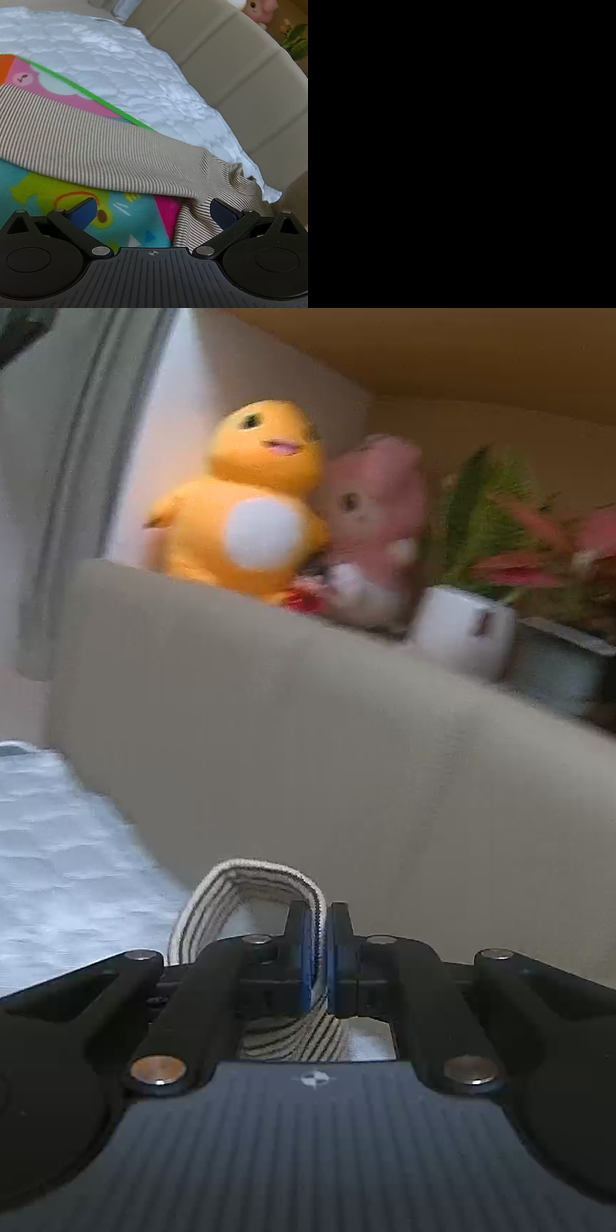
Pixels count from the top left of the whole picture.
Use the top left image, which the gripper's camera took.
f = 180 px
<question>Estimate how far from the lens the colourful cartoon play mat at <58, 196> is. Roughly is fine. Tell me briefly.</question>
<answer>Depth: 15 centimetres.</answer>
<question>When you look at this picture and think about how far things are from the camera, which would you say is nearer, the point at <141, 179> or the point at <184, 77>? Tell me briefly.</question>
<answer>Should be the point at <141, 179>.</answer>
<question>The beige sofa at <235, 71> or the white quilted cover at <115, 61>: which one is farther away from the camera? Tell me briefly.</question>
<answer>That's the beige sofa.</answer>
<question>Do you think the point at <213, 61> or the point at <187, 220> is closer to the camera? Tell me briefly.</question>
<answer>The point at <187, 220> is nearer the lens.</answer>
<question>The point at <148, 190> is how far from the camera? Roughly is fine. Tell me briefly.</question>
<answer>About 19 centimetres.</answer>
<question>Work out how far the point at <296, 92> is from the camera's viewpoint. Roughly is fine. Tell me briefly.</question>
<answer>Roughly 38 centimetres from the viewpoint.</answer>
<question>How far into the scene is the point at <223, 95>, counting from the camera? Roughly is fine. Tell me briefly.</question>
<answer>Looks like 51 centimetres.</answer>
